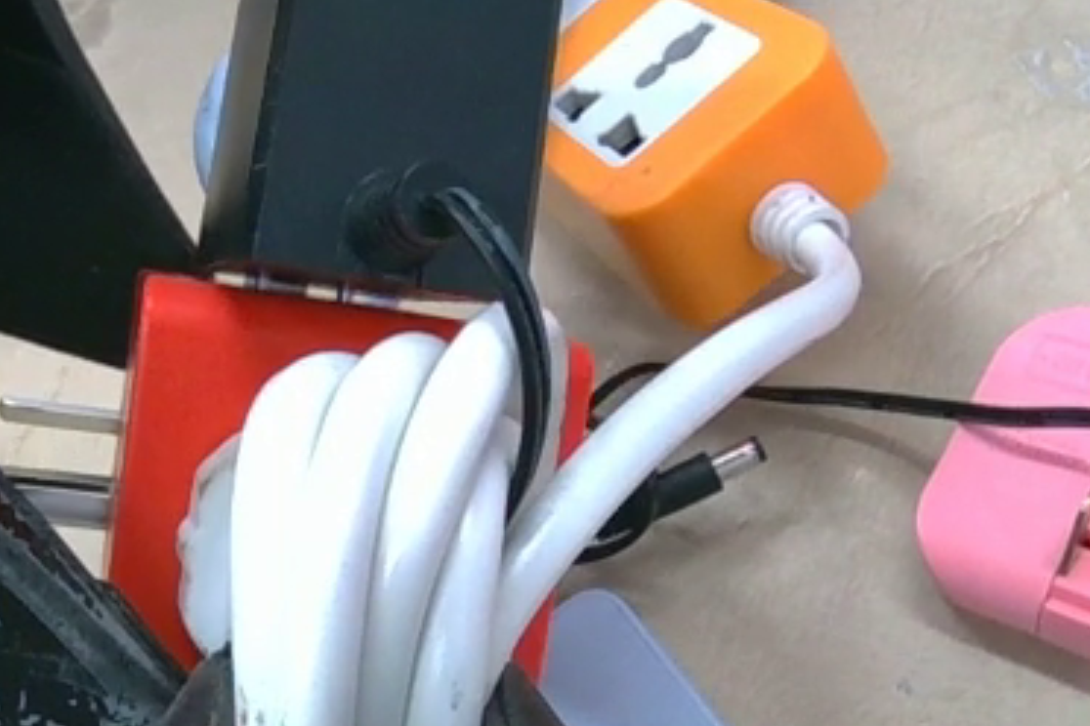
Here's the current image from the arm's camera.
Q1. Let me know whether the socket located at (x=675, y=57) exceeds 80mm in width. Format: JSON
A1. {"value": false}

